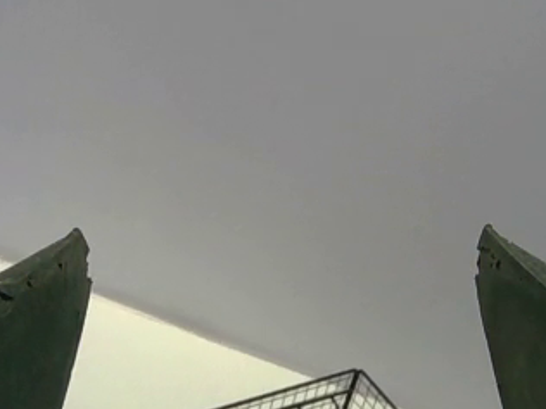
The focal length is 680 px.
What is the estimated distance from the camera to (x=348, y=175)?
751 millimetres

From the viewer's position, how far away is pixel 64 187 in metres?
0.857

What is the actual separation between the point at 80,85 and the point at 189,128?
139mm

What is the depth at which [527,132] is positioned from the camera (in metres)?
0.680

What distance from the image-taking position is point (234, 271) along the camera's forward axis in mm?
842

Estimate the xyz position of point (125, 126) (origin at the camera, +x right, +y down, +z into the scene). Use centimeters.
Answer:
(-17.2, -9.2, 80.1)

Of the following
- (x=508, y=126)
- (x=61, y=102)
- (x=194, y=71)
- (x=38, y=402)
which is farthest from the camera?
(x=61, y=102)

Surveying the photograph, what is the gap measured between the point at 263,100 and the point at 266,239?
169mm

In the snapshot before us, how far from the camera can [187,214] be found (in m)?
0.827

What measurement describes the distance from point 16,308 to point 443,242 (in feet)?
2.226

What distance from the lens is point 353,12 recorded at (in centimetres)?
67.8

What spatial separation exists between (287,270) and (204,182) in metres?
0.144

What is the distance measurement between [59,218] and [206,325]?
231mm

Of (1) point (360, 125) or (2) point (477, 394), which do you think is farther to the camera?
(2) point (477, 394)

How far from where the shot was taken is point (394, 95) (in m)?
0.702

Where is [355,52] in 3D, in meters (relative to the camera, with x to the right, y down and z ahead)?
(0.086, -0.158, 0.695)

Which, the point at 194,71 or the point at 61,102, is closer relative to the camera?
the point at 194,71

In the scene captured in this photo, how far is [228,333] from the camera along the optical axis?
0.881 meters

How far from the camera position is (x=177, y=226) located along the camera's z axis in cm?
83.8

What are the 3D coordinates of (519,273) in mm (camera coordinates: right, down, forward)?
(43, 12, 117)

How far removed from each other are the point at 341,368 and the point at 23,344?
0.770 meters

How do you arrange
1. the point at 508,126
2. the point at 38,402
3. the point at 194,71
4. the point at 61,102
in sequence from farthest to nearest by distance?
the point at 61,102 > the point at 194,71 > the point at 508,126 > the point at 38,402

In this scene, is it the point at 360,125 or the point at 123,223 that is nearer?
the point at 360,125
